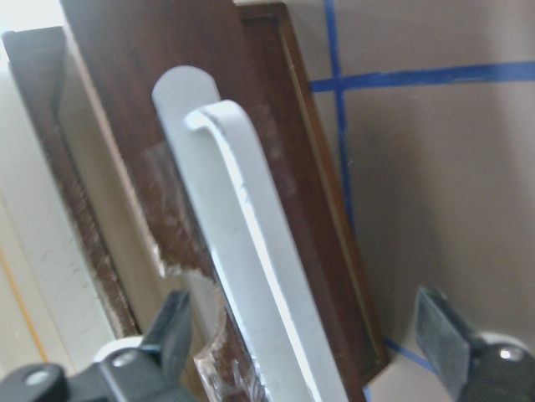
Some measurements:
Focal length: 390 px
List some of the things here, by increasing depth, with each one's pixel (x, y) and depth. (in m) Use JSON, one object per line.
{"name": "white door handle", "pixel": [216, 147], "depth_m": 0.170}
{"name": "blue tape", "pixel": [512, 71], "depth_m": 0.205}
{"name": "blue tape", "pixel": [333, 39], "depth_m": 0.294}
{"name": "blue tape", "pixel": [339, 100], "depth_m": 0.310}
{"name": "blue tape", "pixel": [391, 344], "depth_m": 0.364}

